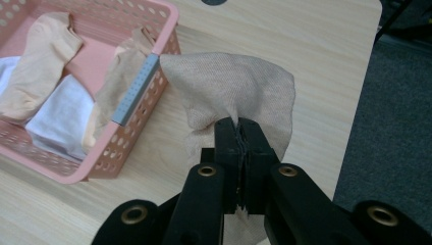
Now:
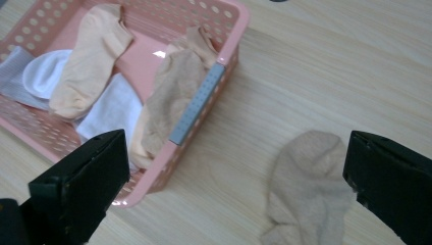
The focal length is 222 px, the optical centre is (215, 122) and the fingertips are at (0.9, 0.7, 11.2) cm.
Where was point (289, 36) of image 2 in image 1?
[225, 33]
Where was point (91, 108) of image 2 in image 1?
[40, 107]
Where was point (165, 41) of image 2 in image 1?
[114, 44]
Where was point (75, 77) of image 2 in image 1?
[24, 80]
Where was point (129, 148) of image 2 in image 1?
[82, 141]
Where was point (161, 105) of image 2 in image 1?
[109, 97]
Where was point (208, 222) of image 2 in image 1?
[161, 200]
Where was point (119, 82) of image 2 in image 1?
[70, 82]
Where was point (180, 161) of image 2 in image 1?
[133, 149]
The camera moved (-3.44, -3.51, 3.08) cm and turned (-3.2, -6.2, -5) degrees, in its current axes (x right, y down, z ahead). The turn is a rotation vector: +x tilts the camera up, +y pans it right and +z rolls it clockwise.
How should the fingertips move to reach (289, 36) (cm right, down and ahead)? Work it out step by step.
In image 1: (225, 33)
Lens distortion: small
Corrected for the turn = (225, 33) rotated by (3.2, 6.2, 5) degrees = (258, 19)
Parallax in x = 258 - 289 = -31 px
Pixels from centre = 258 - 215 = 43 px
Depth = (focal length * move right - pixels from centre * move ahead) / parallax = (222 * (-3.44) - 43 * 3.08) / (-31) = (-763.68 - 132.44) / (-31) = -896.12 / (-31) = 28.9 cm
Right of the camera = (x - centre x) * depth / focal length = (289 - 215) * 28.9 / 222 = 9.6 cm
Down from the camera = (y - centre y) * depth / focal length = (36 - 122) * 28.9 / 222 = -11.2 cm
Offset = (right, down, depth) - fingertips = (9.6, -11.2, 28.9) - (0.9, 0.7, 11.2) = (8.7, -11.9, 17.7) cm
If I closed now, would that point be between the fingertips? no
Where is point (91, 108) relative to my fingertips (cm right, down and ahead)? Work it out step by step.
In image 1: (40, 107)
Lens distortion: small
Corrected for the turn = (40, 107) rotated by (3.2, 6.2, 5) degrees = (77, 83)
Parallax in y = 83 - 108 = -25 px
Pixels from centre = 83 - 122 = -39 px
Depth = (focal length * move down - pixels from centre * move ahead) / parallax = (222 * (-3.51) - (-39) * 3.08) / (-25) = (-779.22 - (-120.12)) / (-25) = -659.1 / (-25) = 26.4 cm
Right of the camera: about -14.9 cm
Down from the camera: about -1.6 cm
Offset = (right, down, depth) - fingertips = (-14.9, -1.6, 26.4) - (0.9, 0.7, 11.2) = (-15.8, -2.3, 15.2) cm
If I closed now, would that point be between the fingertips? no
